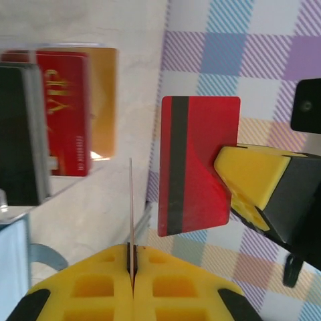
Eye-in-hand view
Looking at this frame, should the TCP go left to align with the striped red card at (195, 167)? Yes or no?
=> no
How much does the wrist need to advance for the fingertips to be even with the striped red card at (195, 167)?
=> 0.073 m
